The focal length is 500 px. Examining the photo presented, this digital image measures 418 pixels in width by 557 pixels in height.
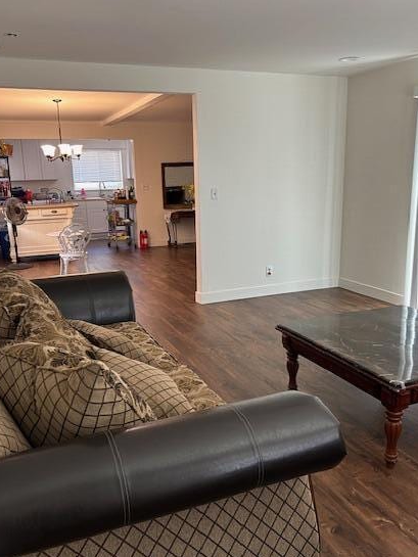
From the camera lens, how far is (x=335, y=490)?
218 centimetres

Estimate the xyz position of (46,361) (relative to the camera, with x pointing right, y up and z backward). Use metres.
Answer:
(-0.43, -0.22, -1.31)

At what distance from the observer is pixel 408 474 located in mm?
2279

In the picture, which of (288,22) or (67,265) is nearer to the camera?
(288,22)

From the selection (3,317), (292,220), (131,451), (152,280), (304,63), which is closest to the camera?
(131,451)

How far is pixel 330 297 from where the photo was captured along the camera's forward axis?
5.49 meters

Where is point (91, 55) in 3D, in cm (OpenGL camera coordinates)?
(-97, 183, -415)

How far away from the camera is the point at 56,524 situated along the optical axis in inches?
40.3

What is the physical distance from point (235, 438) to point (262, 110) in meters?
4.60

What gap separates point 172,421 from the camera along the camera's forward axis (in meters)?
1.26

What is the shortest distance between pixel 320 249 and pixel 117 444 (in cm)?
503

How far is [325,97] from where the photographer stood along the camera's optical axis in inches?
217

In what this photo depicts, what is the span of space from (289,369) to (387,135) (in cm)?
312

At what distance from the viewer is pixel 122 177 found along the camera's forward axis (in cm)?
1261

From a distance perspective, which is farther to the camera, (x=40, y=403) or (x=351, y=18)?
(x=351, y=18)

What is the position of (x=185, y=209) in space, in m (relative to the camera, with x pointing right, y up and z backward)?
(-0.48, 1.41, -10.19)

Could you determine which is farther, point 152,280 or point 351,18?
point 152,280

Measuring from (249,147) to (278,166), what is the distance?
15.5 inches

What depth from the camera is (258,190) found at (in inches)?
213

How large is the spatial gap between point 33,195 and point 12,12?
8013mm

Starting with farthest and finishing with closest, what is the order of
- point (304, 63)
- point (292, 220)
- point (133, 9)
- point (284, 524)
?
point (292, 220) → point (304, 63) → point (133, 9) → point (284, 524)

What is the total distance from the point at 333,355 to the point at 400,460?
22.8 inches

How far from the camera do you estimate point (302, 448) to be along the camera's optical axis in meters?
1.28
